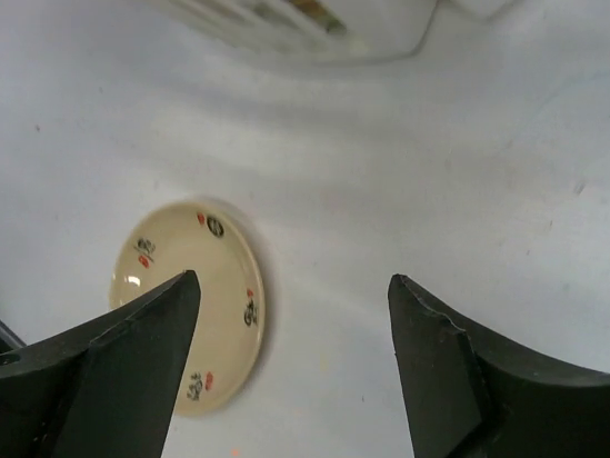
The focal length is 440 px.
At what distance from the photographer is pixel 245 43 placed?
0.306m

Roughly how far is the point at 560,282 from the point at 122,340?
0.663 ft

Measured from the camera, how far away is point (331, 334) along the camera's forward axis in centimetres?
26.9

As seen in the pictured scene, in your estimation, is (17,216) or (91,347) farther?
(17,216)

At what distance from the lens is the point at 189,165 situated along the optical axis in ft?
1.130

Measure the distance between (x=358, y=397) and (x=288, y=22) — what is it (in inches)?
8.46

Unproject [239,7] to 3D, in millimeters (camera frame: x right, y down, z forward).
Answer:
(-32, -109, 215)

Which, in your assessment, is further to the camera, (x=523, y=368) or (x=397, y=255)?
(x=397, y=255)

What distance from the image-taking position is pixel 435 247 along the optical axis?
9.51 inches

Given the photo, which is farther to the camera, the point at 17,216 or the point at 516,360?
the point at 17,216

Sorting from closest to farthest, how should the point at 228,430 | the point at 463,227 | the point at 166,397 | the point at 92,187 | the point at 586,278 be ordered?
the point at 166,397 → the point at 586,278 → the point at 463,227 → the point at 228,430 → the point at 92,187

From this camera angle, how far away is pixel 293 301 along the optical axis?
0.935 feet

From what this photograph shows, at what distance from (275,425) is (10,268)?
0.359 m

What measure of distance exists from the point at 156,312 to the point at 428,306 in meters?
0.069

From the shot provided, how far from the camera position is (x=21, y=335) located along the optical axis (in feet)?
1.464

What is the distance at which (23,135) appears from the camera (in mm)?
476

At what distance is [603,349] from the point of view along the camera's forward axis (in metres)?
0.198

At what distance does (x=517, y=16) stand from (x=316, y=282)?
7.42 inches

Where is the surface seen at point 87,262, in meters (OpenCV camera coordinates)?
(-0.199, 0.031, 0.398)

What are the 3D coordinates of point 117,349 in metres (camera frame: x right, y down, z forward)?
(-0.038, 0.024, 0.087)

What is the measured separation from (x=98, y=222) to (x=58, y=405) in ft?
1.181

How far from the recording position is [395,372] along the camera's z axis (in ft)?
0.810

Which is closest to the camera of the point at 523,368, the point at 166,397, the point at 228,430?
the point at 523,368
